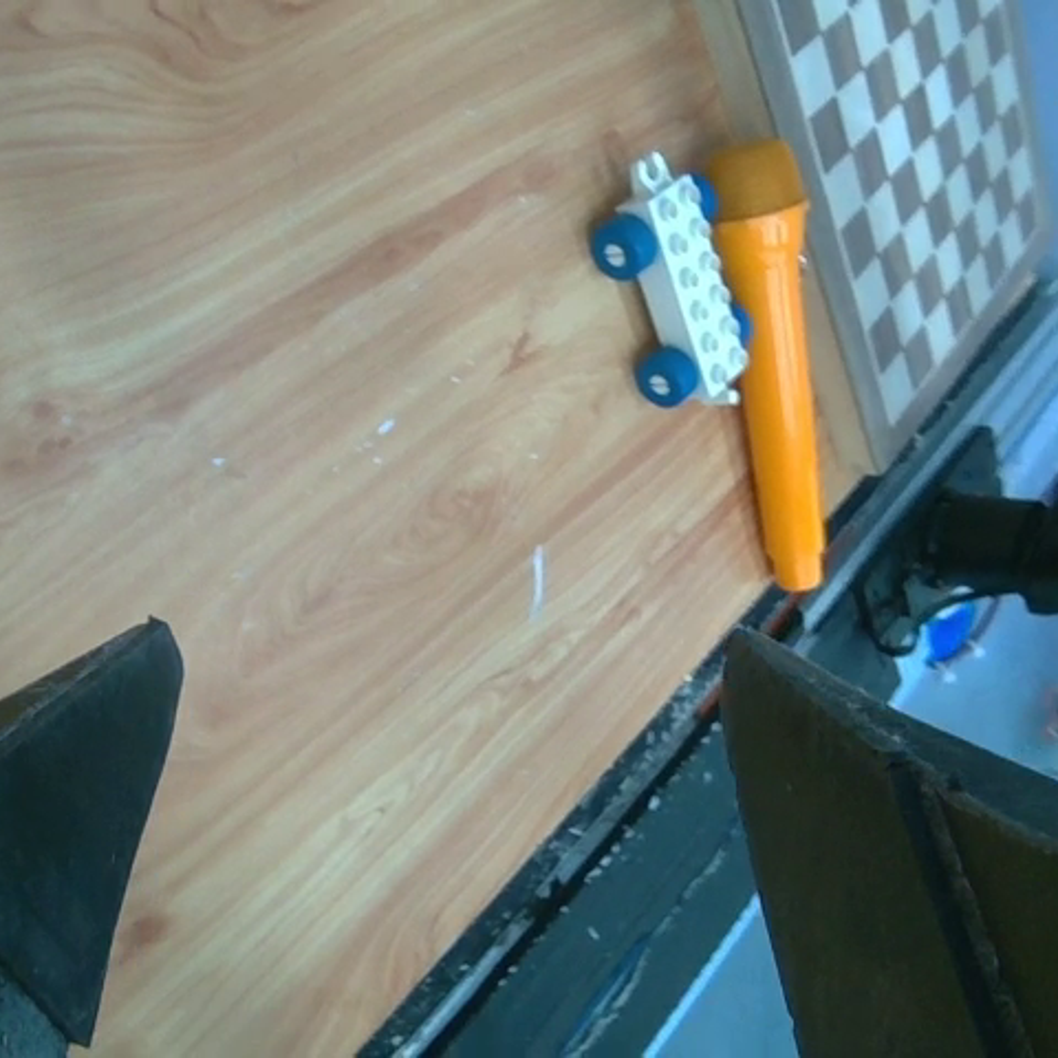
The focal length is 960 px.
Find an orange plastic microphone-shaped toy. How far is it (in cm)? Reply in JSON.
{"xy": [750, 170], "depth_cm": 43.1}
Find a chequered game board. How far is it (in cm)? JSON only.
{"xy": [893, 87], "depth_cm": 52.1}
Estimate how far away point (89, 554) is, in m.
0.297
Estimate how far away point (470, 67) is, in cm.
36.9
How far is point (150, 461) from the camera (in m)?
0.306
